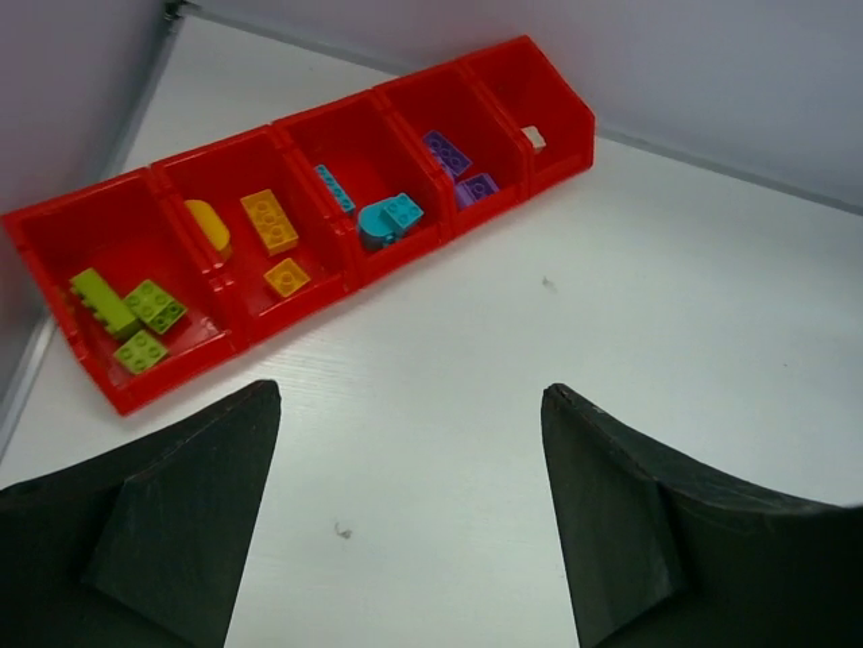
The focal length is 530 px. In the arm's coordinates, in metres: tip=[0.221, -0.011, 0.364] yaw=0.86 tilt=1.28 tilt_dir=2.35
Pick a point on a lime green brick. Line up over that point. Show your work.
Lime green brick: pixel (91, 289)
Going straight down, the gripper lands at: (313, 498)
Offset right in the picture ≈ -0.205 m
Offset up in the picture ≈ 0.164 m
Picture right, in the arm's axes = (cos(yaw), sin(yaw)) = (cos(0.86), sin(0.86)) = (0.652, 0.758)
Picture up, in the arm's axes = (-sin(yaw), cos(yaw)) = (-0.758, 0.652)
Move = offset right × picture right + offset up × picture up = -0.205 × (0.652, 0.758) + 0.164 × (-0.758, 0.652) = (-0.258, -0.048) m
Target = tip + move = (0.221, -0.011) + (-0.258, -0.048) = (-0.037, -0.059) m
Distance to move = √((-0.258)² + (-0.048)²) = 0.262 m
Lined up before the move (within 0.02 m)? 0.262 ≥ 0.02, so no
